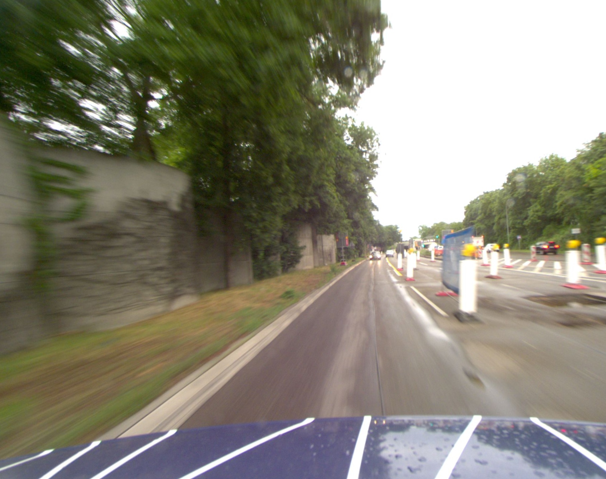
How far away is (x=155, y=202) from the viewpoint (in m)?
10.1

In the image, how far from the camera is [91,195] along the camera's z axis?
359 inches

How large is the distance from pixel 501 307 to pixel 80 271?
34.5 feet

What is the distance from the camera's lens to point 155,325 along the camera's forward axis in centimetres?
898

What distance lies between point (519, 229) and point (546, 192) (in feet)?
32.5

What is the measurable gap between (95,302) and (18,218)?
259 cm

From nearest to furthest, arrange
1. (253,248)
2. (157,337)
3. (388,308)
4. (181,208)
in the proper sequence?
(157,337) < (388,308) < (181,208) < (253,248)

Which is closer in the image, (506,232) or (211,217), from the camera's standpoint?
(211,217)

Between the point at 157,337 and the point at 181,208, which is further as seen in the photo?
the point at 181,208

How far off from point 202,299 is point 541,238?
54005mm

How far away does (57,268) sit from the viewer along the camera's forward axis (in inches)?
344

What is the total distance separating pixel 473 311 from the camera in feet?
20.6

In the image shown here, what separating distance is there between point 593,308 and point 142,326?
12230mm

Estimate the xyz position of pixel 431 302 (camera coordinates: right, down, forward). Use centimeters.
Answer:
(395, 193, 926)

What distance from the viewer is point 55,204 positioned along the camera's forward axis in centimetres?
881

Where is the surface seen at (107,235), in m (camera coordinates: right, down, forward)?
(-4.60, -0.06, 9.11)

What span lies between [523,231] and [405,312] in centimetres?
5897

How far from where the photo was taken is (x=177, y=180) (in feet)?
36.5

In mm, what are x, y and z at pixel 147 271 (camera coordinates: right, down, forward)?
(-3981, 876, 9739)

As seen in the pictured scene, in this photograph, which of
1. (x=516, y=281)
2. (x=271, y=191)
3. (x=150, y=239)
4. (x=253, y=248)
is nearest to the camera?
(x=150, y=239)

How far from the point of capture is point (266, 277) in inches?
733

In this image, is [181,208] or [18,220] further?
[181,208]

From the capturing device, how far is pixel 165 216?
1030 centimetres
